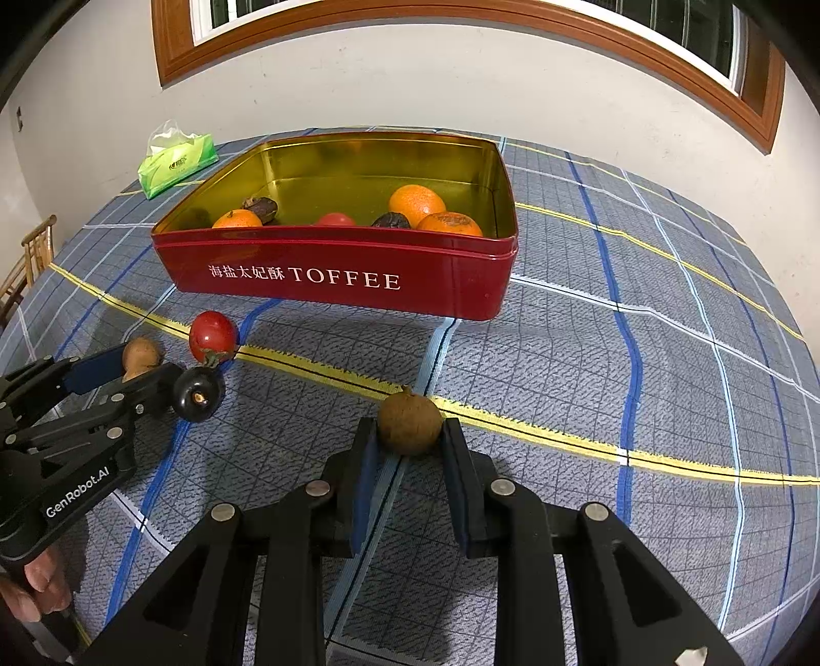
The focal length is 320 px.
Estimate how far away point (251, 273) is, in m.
0.163
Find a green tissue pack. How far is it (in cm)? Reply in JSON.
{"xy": [177, 163], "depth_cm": 32.3}
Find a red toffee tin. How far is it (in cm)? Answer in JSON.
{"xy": [333, 279], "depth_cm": 15.8}
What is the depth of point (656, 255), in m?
0.222
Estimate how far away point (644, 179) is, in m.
0.368
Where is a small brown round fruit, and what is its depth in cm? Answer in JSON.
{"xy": [409, 421], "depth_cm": 11.0}
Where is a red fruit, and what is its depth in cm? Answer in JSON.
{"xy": [213, 337], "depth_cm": 13.6}
